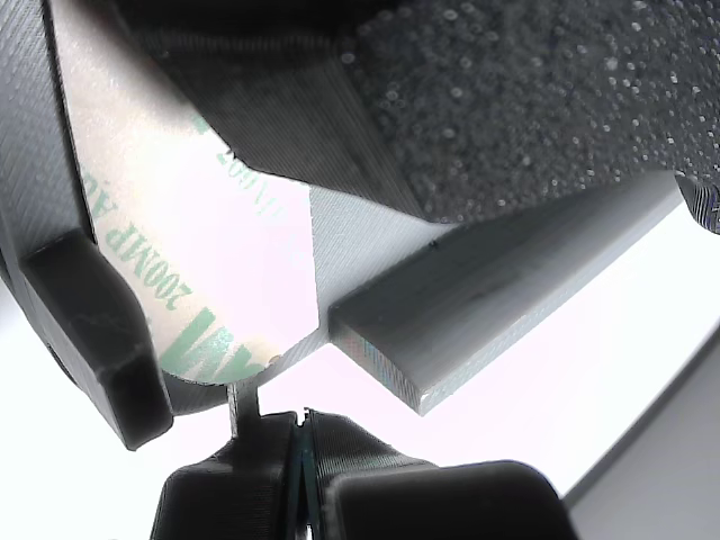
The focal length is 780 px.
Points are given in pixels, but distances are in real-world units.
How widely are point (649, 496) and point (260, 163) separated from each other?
0.699 m

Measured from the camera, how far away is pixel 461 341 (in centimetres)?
12.0

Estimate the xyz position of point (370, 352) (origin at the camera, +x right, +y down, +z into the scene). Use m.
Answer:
(0.000, 0.010, 0.119)

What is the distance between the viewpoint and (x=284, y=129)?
0.207 feet

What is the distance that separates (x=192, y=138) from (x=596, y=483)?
0.673 meters

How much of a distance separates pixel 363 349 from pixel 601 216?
56mm

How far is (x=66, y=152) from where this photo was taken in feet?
0.239

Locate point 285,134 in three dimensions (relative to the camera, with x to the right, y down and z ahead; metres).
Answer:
(-0.007, -0.013, 0.064)

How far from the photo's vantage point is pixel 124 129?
76 mm

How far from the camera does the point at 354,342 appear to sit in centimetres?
12.1

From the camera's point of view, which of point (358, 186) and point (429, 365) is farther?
point (429, 365)

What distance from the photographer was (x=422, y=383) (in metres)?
0.114

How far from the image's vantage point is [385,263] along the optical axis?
12.6cm

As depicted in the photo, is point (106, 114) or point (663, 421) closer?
point (106, 114)

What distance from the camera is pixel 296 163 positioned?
69 mm

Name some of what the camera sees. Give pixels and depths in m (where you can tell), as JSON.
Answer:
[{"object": "liner-covered adhesive tape", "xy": [192, 225]}, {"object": "dark presser", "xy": [371, 101], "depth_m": 0.053}]

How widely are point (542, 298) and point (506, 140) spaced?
0.072 m

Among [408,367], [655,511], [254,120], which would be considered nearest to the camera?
[254,120]
